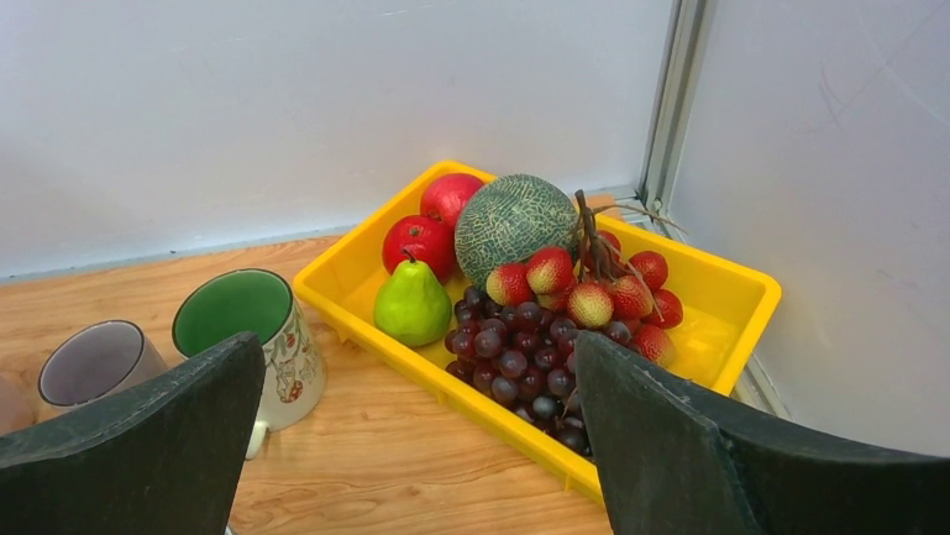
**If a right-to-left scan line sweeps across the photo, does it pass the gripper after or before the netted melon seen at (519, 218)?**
after

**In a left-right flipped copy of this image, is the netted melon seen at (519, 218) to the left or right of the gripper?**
left

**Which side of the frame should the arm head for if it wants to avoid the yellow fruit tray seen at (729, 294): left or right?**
left

